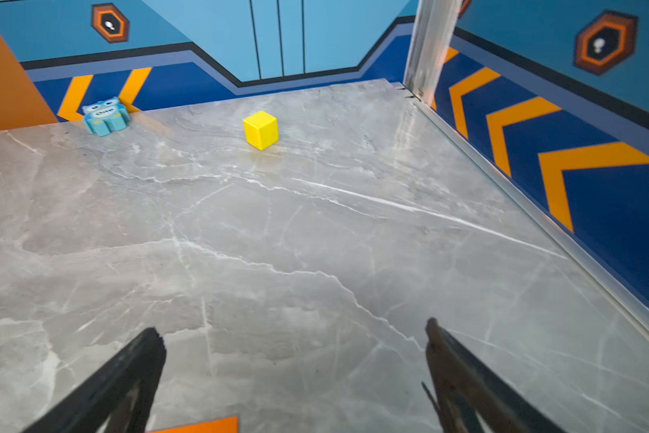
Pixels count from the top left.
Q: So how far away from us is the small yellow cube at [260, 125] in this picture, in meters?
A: Looks like 0.312 m.
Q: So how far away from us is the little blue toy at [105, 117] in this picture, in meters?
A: Looks like 0.370 m.
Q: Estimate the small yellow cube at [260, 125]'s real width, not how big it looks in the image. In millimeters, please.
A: 39 mm or so.
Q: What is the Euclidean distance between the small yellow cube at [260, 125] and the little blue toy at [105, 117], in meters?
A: Looks like 0.228 m.
